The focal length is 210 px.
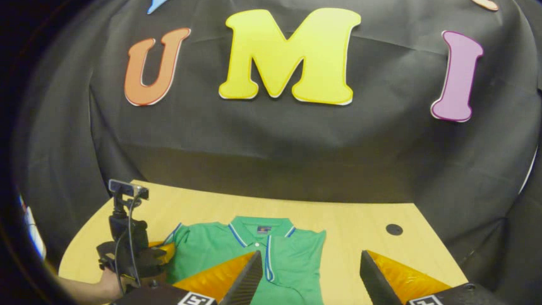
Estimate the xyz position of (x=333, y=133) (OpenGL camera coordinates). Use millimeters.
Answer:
(156, 56, -491)

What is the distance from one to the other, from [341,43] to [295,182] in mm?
455

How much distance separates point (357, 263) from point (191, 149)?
22.35 inches

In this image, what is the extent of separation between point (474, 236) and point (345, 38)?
884 millimetres

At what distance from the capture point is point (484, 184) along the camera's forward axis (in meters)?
0.385

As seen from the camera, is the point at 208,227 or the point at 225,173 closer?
the point at 208,227

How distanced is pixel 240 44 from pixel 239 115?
0.723 ft

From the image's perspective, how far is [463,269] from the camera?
1.332 feet

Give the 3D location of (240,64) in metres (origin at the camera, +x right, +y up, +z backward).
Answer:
(-0.088, 0.259, -0.479)

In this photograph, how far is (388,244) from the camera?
1.336 ft

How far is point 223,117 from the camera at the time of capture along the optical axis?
53.3 centimetres

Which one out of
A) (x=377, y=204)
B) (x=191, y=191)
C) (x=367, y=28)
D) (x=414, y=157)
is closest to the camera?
(x=367, y=28)

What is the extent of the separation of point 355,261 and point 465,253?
0.595m

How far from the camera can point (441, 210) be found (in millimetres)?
492

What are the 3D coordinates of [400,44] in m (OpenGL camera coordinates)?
(0.306, 0.331, -0.372)

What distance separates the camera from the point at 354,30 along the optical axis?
15.44 inches

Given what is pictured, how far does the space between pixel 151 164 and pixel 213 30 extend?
53.9 cm

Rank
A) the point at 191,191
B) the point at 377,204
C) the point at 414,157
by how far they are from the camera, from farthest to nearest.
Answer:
the point at 191,191, the point at 377,204, the point at 414,157

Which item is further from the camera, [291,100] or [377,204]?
[377,204]

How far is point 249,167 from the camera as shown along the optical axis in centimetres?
57.9

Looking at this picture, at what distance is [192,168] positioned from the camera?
0.620 meters

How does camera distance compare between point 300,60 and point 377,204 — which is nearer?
point 300,60

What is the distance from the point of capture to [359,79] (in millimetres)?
432
